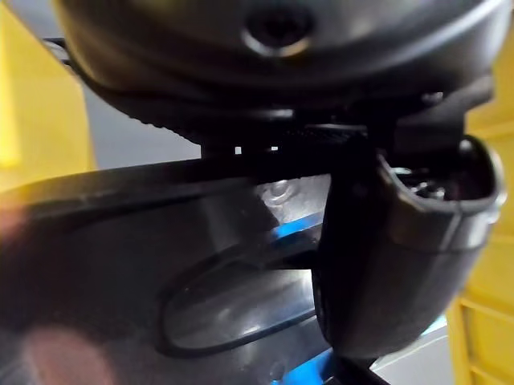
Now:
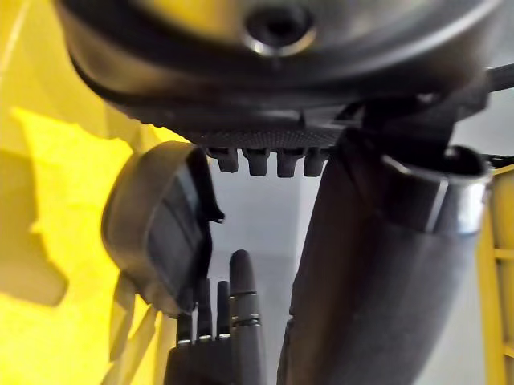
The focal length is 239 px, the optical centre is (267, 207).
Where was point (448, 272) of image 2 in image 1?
moved
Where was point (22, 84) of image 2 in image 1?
out of view
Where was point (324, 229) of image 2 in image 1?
on the gripper
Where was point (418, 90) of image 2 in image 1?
on the gripper
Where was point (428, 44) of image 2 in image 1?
on the gripper
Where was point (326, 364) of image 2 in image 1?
on the gripper
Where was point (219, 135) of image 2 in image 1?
on the gripper
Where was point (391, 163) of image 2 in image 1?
on the gripper
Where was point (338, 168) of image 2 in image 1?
on the gripper
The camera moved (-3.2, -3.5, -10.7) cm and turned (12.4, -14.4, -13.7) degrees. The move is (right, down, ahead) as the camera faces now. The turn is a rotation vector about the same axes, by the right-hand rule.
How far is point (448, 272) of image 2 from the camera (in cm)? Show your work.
Match in image 1: it moved, so can't triangulate
Depth by eye ≈ 5.0 cm
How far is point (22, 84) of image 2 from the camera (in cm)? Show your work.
Match in image 1: out of view, so can't triangulate
Depth by eye ≈ 9.4 cm
